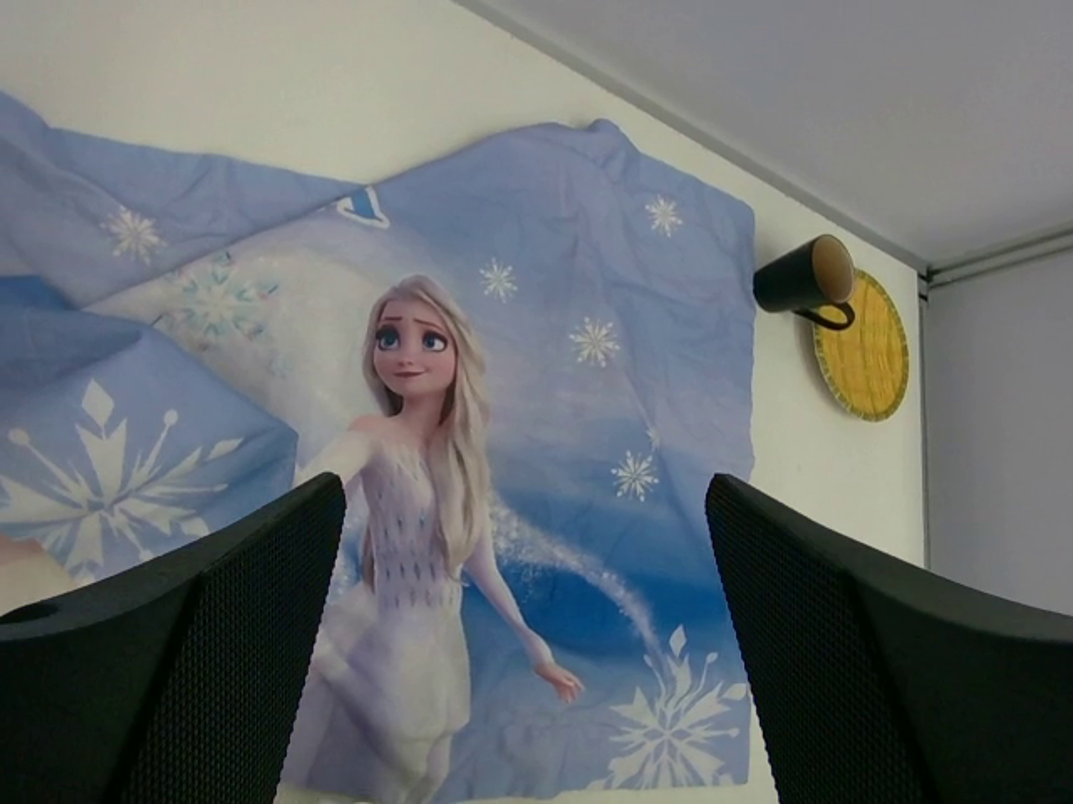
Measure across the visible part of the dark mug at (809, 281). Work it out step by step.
Actual span ≈ 9.3 cm
Endpoints: (755, 279), (854, 283)
Span in the image = sqrt((854 - 755)^2 + (283 - 279)^2) = 99 px
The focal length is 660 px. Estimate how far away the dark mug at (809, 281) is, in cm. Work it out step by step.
Depth = focal length * actual span / span in the image = 660 * 9.3 / 99 = 62.0 cm
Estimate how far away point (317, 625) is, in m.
0.126
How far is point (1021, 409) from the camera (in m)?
0.813
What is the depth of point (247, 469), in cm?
35.0
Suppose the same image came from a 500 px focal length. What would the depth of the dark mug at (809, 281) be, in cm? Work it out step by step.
Depth = focal length * actual span / span in the image = 500 * 9.3 / 99 = 47.0 cm
